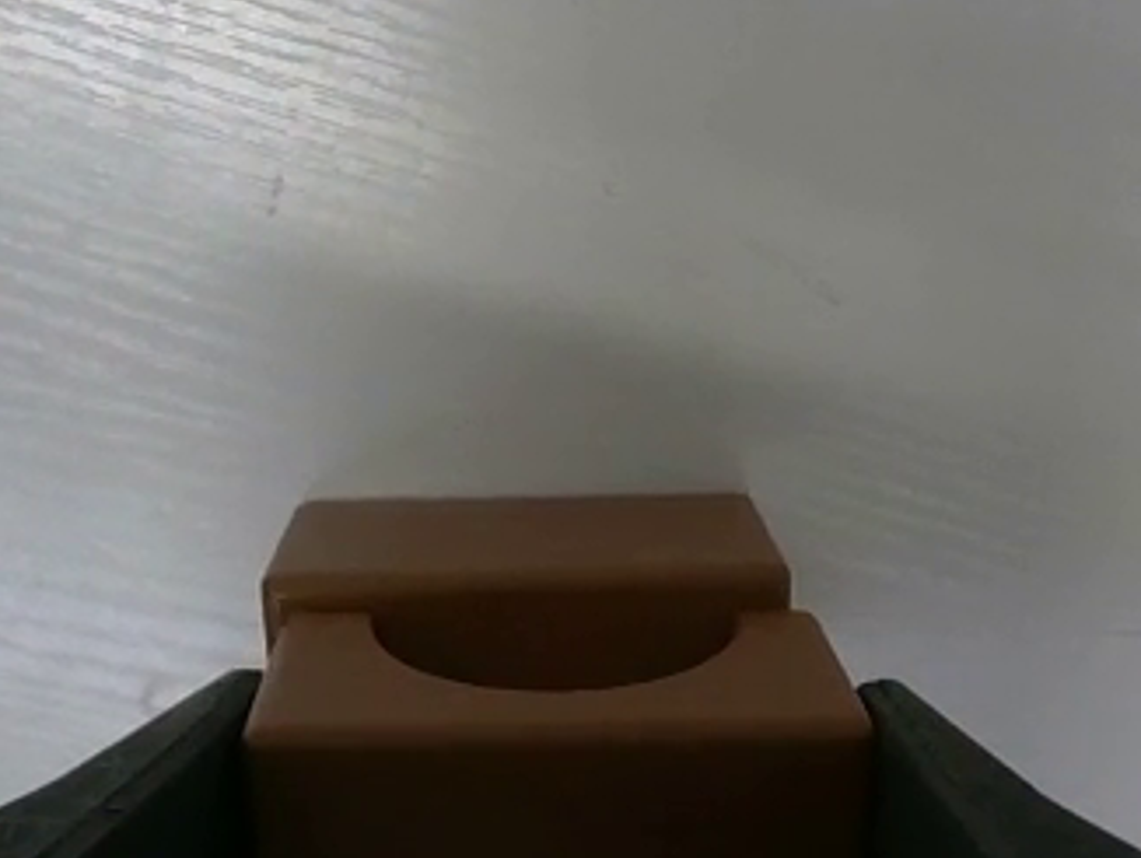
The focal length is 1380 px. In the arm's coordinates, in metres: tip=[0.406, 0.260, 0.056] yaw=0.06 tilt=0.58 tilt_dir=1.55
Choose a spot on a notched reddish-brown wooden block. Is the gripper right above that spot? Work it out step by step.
Notched reddish-brown wooden block: at (565, 761)
Where the gripper would land: (561, 709)
Offset right in the picture: about -0.001 m
Offset up in the picture: about 0.005 m (measured parallel to the ground, though from here the point appears below the landing spot)
Picture right, in the arm's axes = (cos(yaw), sin(yaw)) = (cos(0.06), sin(0.06)) = (0.998, 0.060)
Picture up, in the arm's axes = (-sin(yaw), cos(yaw)) = (-0.060, 0.998)
Move = offset right * picture right + offset up * picture up = -0.001 * (0.998, 0.060) + 0.005 * (-0.060, 0.998) = (-0.001, 0.005) m
New position = tip + move = (0.406, 0.260) + (-0.001, 0.005) = (0.405, 0.265) m
Distance to move = sqrt((-0.001)^2 + 0.005^2) = 0.005 m
Lined up (within 0.02 m)? 0.005 < 0.02, so yes
